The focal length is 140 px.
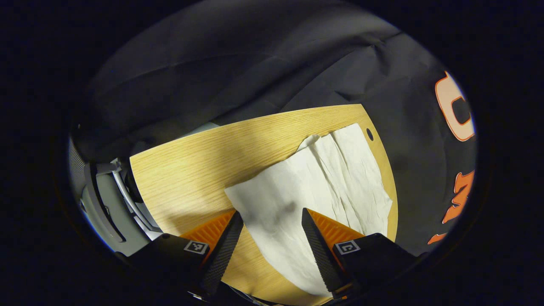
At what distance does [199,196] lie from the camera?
137mm

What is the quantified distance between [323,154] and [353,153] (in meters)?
0.118

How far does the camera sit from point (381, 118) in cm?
40.8

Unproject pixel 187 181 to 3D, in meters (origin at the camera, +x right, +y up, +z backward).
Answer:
(-0.099, -0.034, -0.136)

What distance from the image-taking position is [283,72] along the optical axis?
401 millimetres

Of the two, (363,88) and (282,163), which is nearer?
(282,163)

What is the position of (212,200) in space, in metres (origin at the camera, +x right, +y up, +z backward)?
(-0.070, -0.060, -0.143)

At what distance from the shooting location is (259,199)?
0.166 m

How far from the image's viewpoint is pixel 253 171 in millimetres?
178

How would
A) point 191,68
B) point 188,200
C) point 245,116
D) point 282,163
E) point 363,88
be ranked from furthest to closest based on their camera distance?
point 245,116, point 363,88, point 191,68, point 282,163, point 188,200

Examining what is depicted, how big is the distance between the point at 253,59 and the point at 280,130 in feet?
1.020

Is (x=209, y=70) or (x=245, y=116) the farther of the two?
(x=245, y=116)

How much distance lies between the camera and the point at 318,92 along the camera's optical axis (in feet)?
1.505

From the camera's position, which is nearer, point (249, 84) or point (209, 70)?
point (209, 70)

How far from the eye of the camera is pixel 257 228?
153 mm

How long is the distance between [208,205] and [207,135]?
100 mm

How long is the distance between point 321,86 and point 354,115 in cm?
18.3

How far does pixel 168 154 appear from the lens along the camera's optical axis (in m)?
0.133

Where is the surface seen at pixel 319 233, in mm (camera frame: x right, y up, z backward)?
(39, -70, -88)

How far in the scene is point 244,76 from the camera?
0.381 m

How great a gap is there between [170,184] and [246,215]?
10.4 centimetres

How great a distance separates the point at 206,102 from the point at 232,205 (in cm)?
47.6

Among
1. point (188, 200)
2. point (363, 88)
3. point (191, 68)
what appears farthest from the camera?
point (363, 88)
